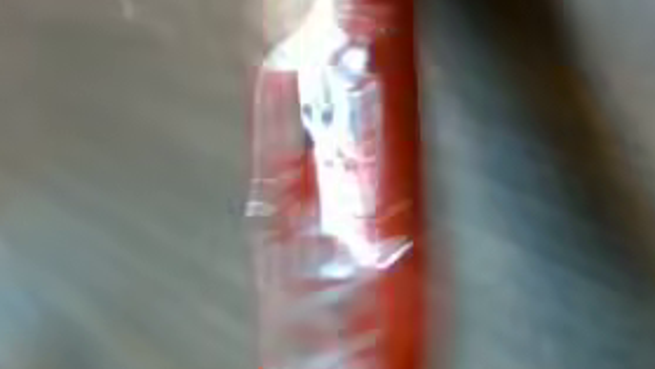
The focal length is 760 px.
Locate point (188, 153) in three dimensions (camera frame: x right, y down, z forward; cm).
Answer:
(-3.5, -0.7, 19.5)

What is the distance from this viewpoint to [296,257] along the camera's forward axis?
9.9cm

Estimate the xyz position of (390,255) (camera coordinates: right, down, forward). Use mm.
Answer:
(8, 9, 98)

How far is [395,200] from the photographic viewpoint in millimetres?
98

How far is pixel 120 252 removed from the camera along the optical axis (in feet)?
0.84

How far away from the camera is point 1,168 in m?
0.32

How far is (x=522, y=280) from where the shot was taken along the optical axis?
5.06 inches

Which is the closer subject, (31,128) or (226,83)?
(226,83)

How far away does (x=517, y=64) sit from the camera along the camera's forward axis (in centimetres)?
11.3

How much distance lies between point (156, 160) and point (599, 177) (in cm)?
13.4

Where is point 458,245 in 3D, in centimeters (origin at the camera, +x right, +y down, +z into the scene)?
(2.4, 1.1, 13.7)

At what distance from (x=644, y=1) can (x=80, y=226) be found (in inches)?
8.88

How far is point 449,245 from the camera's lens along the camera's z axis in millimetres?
138

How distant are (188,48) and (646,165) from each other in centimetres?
10.8

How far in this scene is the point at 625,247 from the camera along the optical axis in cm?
11.1

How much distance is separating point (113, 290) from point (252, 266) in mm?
105

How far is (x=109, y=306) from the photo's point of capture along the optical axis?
29.2cm

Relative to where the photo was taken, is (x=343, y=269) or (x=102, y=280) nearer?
(x=343, y=269)

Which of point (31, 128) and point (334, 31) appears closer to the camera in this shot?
point (334, 31)

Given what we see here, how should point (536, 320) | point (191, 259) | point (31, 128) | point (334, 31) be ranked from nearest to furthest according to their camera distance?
point (334, 31), point (536, 320), point (191, 259), point (31, 128)

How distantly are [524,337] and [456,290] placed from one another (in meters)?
0.02

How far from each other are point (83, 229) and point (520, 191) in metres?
0.20

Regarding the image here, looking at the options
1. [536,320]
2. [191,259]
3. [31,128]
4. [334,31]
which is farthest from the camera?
[31,128]
